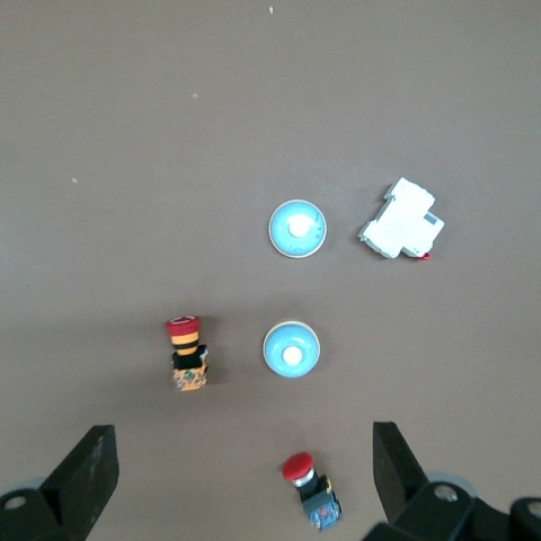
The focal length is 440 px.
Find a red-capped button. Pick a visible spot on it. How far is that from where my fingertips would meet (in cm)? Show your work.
Where the fingertips would meet: at (244, 431), depth ~ 16.4 cm
Red-capped button: at (299, 464), depth ~ 48.7 cm
Forward = object depth - fingertip depth = 48.7 - 16.4 = 32.3 cm
Right of the fingertips ~ 4.0 cm
Down from the fingertips ~ 15.6 cm
Straight-line distance = sqrt(forward**2 + right**2 + down**2) = sqrt(32.3**2 + 4.0**2 + 15.6**2) = 36.1 cm
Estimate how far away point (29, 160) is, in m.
0.492
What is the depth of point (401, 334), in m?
0.499
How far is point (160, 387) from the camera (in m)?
0.503
